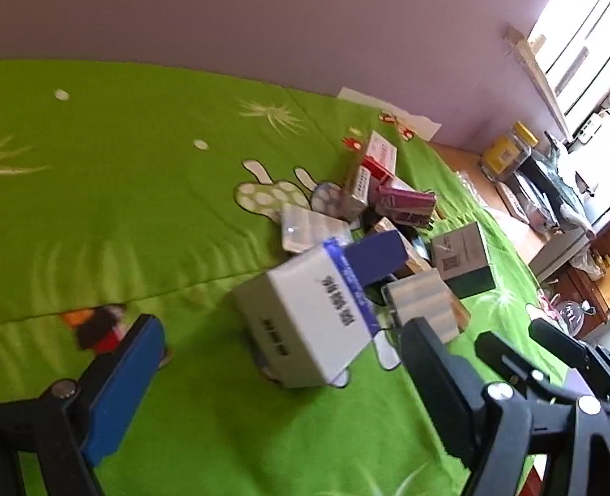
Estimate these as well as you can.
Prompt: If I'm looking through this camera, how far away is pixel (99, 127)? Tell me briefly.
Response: Estimated at 7.3 inches.

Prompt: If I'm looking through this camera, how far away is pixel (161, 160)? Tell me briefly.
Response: Estimated at 7.8 inches.

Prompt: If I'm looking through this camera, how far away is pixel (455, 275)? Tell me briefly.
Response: Estimated at 9.4 inches.

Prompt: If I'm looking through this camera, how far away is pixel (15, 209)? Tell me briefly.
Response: Estimated at 5.0 inches.

